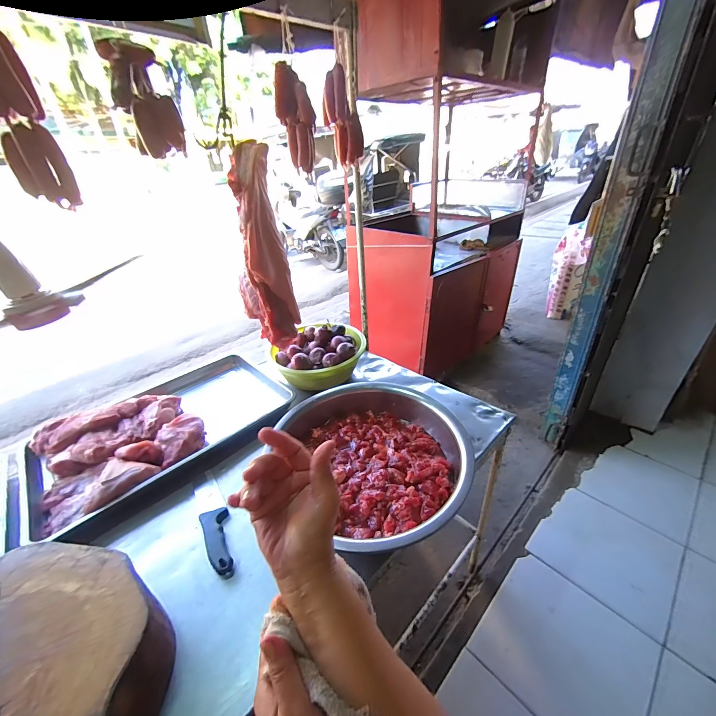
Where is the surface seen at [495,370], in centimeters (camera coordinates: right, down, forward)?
(94.2, 8.6, 222.9)

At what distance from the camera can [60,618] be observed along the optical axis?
1.407ft

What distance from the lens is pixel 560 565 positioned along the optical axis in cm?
113.6

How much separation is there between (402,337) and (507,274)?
84.4 centimetres

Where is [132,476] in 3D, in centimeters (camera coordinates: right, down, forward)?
(-46.2, 24.2, 66.8)

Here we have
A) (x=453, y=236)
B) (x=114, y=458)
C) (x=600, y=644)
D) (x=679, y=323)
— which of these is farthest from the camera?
(x=453, y=236)

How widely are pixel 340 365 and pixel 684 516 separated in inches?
56.34

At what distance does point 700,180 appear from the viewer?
1.139 m

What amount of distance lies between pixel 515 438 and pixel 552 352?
0.663 meters

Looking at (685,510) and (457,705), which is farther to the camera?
(685,510)

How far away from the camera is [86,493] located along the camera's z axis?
65.8 cm

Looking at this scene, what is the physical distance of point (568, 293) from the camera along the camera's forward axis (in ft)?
7.965

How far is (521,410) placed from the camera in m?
1.807

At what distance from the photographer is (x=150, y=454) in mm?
742

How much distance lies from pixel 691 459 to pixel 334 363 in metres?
1.674

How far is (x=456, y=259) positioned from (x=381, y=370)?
1.025m

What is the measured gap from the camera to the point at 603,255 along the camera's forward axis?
3.657ft

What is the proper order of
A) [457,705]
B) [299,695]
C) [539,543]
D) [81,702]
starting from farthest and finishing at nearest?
[539,543] → [457,705] → [81,702] → [299,695]

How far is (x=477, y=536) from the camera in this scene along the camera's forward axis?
105.7 centimetres

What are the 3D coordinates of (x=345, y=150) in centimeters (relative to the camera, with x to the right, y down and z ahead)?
(-3.1, -53.5, 84.2)

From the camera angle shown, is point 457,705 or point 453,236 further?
point 453,236

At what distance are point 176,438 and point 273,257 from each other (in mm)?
465

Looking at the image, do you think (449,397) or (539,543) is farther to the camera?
(539,543)
